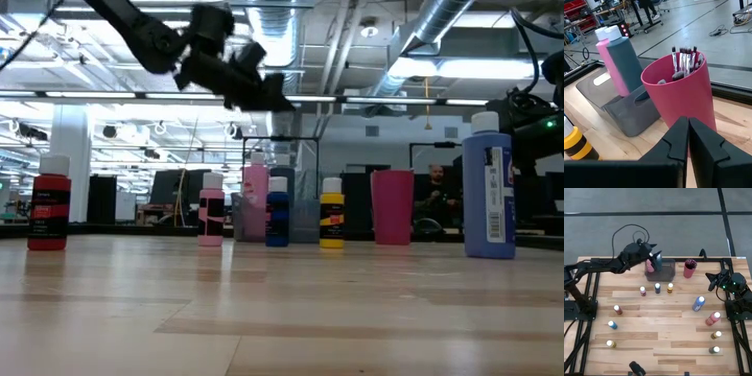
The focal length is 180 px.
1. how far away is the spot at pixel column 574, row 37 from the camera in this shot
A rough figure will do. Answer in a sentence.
Relative to the camera, the spot at pixel column 574, row 37 sits at a depth of 19 feet.
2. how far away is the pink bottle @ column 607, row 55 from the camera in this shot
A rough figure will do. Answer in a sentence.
Relative to the camera, the pink bottle @ column 607, row 55 sits at a depth of 1 foot.
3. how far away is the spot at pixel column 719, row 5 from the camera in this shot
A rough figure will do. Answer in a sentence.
Relative to the camera, the spot at pixel column 719, row 5 sits at a depth of 14 feet.
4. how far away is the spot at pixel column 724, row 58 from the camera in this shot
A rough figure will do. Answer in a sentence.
Relative to the camera, the spot at pixel column 724, row 58 sits at a depth of 7 feet.
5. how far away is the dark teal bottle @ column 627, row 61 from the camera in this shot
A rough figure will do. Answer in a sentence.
Relative to the camera, the dark teal bottle @ column 627, row 61 sits at a depth of 1 foot.
